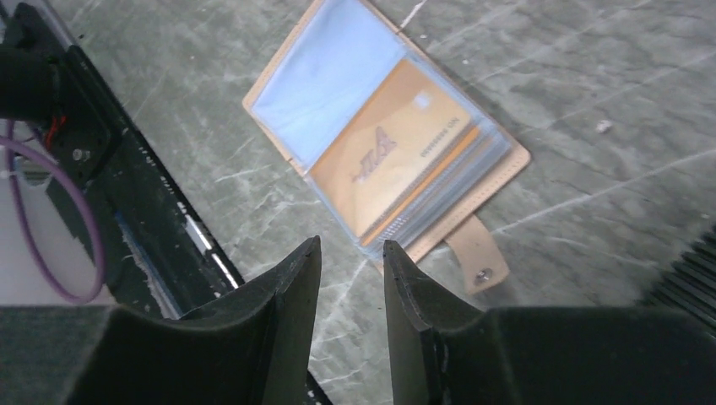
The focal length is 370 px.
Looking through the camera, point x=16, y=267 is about 39.1 centimeters away.
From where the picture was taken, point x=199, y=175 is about 28.0 centimeters away.
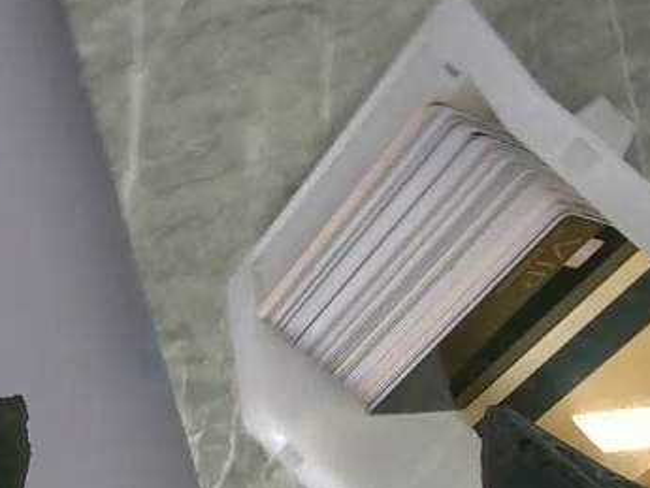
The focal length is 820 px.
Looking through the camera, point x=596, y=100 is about 25.0 centimeters away.
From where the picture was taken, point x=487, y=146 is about 21.5 centimeters away.
